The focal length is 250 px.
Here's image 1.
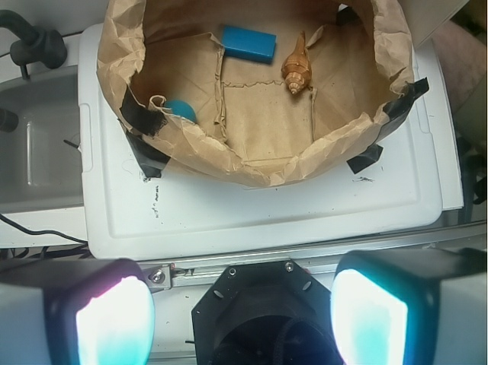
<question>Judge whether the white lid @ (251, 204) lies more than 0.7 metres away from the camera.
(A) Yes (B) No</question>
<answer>B</answer>
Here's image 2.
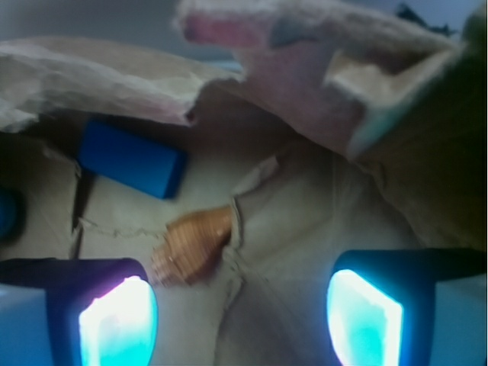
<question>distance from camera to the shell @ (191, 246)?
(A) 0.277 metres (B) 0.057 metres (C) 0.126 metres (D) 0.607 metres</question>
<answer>C</answer>
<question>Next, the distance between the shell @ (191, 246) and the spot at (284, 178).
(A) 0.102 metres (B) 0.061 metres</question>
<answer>B</answer>
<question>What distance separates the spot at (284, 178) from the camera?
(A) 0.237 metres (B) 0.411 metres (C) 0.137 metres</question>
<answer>C</answer>
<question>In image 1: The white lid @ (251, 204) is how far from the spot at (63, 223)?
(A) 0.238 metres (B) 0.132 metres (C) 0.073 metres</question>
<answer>A</answer>
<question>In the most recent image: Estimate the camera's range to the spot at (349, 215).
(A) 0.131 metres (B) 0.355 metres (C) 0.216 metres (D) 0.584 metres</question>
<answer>A</answer>
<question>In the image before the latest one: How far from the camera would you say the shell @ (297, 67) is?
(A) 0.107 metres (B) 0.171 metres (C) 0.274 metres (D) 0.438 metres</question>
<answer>C</answer>
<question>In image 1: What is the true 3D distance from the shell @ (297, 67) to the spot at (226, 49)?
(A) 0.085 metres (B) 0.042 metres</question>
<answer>A</answer>
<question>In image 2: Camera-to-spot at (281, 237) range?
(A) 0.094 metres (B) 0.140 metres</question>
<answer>B</answer>
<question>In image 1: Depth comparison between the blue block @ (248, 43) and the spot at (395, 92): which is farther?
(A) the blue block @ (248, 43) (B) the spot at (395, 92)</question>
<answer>A</answer>
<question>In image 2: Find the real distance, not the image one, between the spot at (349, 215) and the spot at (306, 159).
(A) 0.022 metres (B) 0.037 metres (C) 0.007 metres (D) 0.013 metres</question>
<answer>B</answer>
